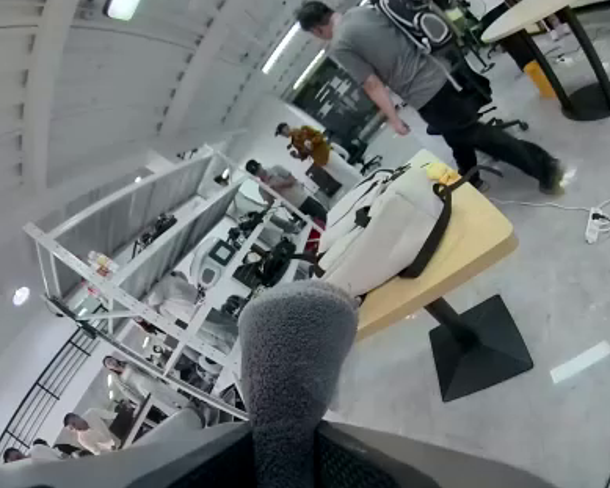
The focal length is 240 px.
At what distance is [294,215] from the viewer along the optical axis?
3086mm

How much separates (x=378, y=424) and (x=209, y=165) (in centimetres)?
280.6

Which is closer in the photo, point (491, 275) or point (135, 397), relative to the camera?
point (491, 275)

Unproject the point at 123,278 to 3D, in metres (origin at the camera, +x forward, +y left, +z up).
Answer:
(0.944, 0.862, -0.123)

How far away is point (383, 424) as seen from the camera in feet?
3.108

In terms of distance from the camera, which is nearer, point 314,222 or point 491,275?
point 491,275

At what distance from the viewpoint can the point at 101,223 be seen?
123.0 centimetres

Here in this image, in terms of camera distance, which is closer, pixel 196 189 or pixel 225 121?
pixel 196 189

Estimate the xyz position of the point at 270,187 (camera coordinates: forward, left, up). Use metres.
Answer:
(2.791, 0.392, 0.663)

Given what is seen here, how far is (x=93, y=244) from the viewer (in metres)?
1.249

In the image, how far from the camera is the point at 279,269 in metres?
1.989

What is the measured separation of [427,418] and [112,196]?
6.848 ft

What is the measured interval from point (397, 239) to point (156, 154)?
10.209 ft

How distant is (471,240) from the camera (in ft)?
1.300

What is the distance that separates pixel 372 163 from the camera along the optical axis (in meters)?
4.450

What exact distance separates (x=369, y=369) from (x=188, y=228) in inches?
63.06

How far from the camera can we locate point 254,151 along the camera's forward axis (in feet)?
18.506

